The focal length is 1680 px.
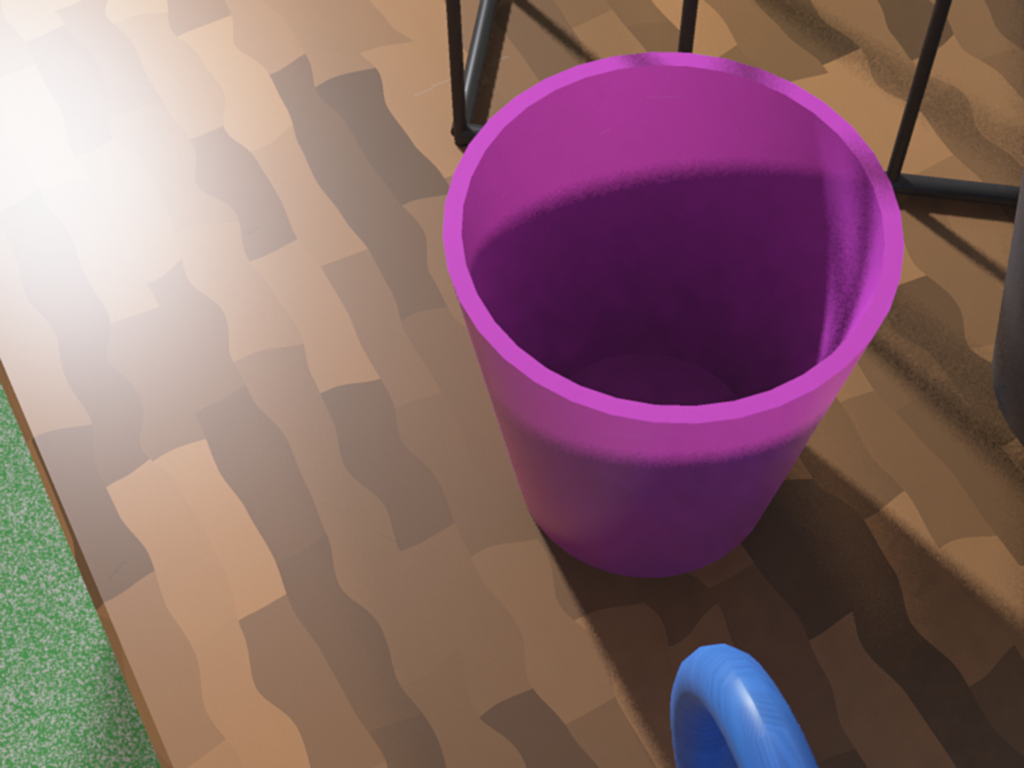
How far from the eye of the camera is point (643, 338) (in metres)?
0.341

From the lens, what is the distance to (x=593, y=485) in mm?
282

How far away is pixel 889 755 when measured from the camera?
304 mm

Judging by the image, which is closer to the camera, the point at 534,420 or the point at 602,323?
the point at 534,420

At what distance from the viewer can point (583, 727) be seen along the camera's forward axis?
307 mm

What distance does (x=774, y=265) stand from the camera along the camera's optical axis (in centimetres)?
30.9

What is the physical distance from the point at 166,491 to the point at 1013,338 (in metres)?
0.167

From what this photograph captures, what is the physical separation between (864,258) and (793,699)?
3.38 inches

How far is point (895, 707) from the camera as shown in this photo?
0.308 metres

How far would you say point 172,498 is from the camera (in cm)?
33.3

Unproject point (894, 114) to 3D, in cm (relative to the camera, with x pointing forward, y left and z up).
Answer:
(38.2, -8.7, 6.1)

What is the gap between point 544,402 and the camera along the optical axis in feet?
0.850

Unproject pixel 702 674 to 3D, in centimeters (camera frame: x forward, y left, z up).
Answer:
(23.8, -2.7, -4.1)

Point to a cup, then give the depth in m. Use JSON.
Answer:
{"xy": [666, 295], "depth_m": 0.330}

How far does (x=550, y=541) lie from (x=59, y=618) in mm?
901

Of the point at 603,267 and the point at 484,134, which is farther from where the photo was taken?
the point at 603,267

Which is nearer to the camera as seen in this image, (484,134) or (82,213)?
(484,134)

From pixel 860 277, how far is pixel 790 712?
0.082 metres
